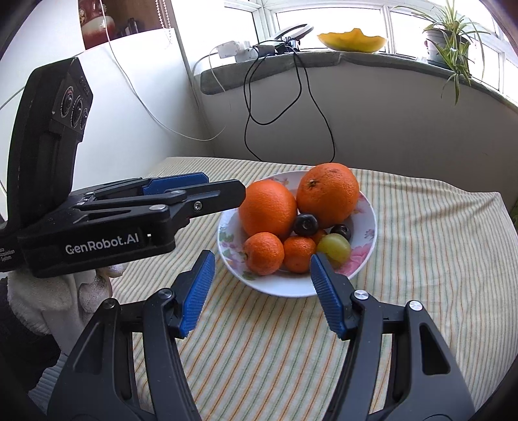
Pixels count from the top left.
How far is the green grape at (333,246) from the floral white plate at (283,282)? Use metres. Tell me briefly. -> roughly 0.06 m
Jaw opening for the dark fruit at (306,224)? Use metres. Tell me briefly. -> Maybe 0.02 m.
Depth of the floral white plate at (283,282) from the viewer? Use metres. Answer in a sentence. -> Its depth is about 0.17 m.
